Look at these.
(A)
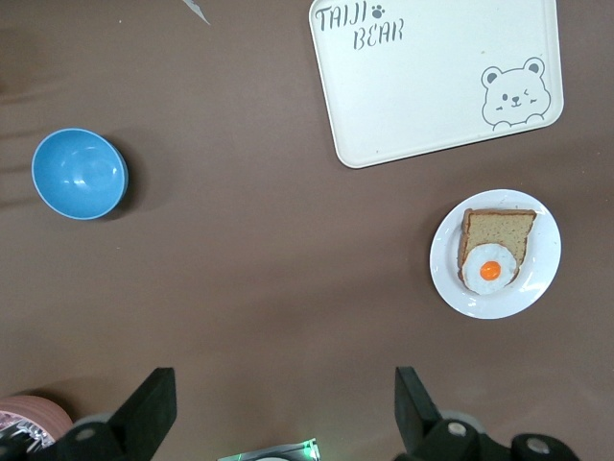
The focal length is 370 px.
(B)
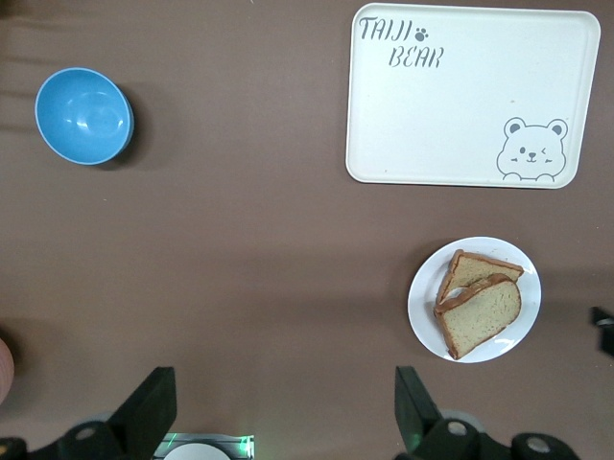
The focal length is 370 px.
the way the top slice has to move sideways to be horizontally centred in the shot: left.
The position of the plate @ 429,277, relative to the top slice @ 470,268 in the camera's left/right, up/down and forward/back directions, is 6 cm left, 2 cm down and 2 cm forward.
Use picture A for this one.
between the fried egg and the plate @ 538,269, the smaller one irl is the fried egg.
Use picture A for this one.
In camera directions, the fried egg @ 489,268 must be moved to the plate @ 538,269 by 9 cm right, 0 cm down and 1 cm forward.
